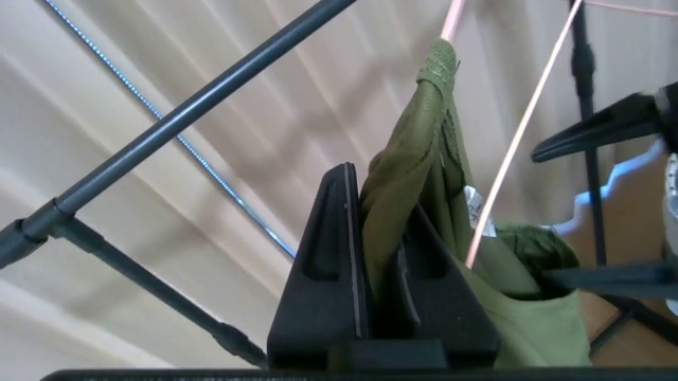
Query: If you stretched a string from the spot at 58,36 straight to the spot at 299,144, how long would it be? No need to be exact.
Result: Around 15 inches
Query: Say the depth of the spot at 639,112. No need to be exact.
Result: Around 13 inches
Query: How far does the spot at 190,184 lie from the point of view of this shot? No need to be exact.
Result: Around 24 inches
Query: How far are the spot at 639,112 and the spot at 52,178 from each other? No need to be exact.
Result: Around 30 inches
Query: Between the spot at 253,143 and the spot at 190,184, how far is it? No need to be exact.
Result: Around 5 inches
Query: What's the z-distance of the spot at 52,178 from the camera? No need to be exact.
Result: Around 21 inches
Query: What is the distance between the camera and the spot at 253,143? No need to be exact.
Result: Around 24 inches
